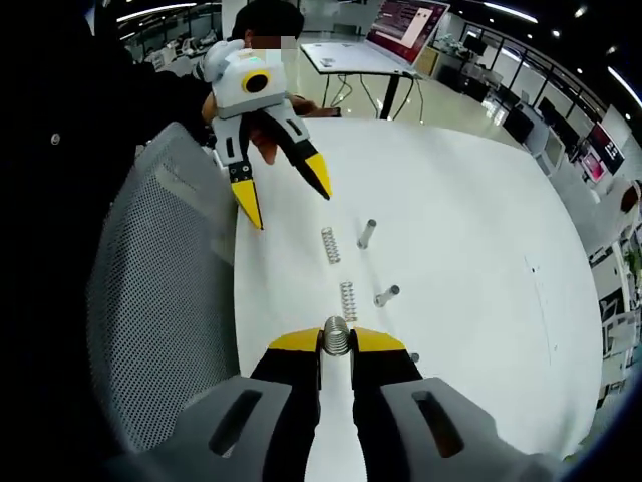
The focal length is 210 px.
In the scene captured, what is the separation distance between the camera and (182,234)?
8.80 inches

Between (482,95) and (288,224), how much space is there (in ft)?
16.61

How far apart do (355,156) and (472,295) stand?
1.129 ft

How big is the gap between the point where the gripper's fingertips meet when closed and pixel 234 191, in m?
0.15

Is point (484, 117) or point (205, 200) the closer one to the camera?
point (205, 200)

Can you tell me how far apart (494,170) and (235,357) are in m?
0.76

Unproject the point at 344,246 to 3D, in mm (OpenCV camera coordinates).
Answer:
(23, 10, 307)

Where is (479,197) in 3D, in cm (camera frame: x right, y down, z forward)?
(35.0, -9.7, 39.5)

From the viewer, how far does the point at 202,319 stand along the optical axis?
0.22 m

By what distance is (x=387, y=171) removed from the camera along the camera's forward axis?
1.306 feet

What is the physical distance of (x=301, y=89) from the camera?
1.94 metres

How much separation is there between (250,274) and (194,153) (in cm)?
19.9

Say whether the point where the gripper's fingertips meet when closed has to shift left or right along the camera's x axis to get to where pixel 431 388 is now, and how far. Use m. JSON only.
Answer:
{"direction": "right", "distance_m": 0.028}

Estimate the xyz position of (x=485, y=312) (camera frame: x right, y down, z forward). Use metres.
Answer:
(0.256, 0.120, 0.264)

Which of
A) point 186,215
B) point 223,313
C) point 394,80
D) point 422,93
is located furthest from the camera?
point 422,93

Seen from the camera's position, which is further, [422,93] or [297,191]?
[422,93]

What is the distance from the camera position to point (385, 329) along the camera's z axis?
0.822ft

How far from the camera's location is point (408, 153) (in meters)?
0.44

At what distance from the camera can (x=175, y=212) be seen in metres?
0.22

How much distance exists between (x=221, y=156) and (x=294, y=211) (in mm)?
169

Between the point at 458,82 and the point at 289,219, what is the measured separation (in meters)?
4.98

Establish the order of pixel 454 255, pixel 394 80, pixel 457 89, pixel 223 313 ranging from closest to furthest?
pixel 223 313 < pixel 454 255 < pixel 394 80 < pixel 457 89

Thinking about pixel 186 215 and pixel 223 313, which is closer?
pixel 186 215

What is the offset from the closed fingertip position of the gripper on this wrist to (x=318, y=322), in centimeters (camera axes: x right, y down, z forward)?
(-1.7, 4.2, 12.5)

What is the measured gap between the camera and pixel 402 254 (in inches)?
12.09

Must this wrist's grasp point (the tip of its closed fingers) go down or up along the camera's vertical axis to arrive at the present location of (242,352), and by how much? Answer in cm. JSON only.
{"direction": "down", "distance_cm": 8.0}

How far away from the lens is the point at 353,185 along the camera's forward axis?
14.55 inches
